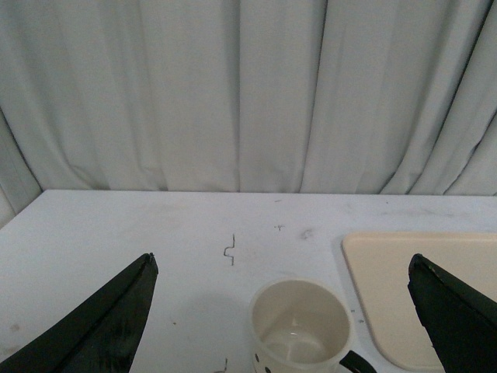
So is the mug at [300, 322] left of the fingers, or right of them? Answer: Confirmed: right.
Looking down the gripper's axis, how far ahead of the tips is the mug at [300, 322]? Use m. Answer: It's 0.146 metres.
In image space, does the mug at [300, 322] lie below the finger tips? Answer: Yes.
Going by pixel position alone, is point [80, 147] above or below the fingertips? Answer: Point [80, 147] appears above the fingertips in the camera image.
